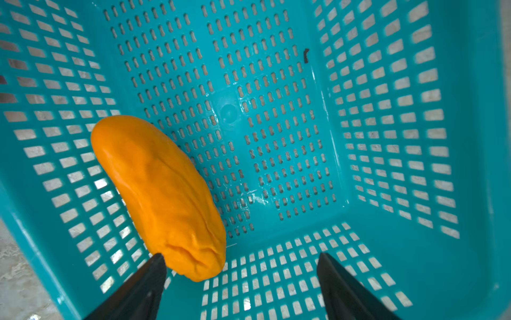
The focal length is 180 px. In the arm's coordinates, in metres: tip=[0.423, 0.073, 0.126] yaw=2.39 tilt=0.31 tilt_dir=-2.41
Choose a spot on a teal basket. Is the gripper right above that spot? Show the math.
Teal basket: at (330, 109)
Spot straight below the gripper: (242, 191)
Offset right in the image ≈ 0.089 m
Offset up in the image ≈ 0.085 m
Image right, in the arm's axes = (cos(yaw), sin(yaw)) = (cos(2.39), sin(2.39)) = (-0.731, 0.683)
Image up, in the arm's axes = (-sin(yaw), cos(yaw)) = (-0.683, -0.731)
Move = offset right × image right + offset up × image up = 0.089 × (-0.731, 0.683) + 0.085 × (-0.683, -0.731) = (-0.123, -0.001) m
Goal = tip + move = (0.423, 0.073) + (-0.123, -0.001) = (0.300, 0.072) m
Length of the move = √((-0.123)² + (-0.001)²) = 0.123 m
Lined up (within 0.02 m)? 0.123 ≥ 0.02, so no
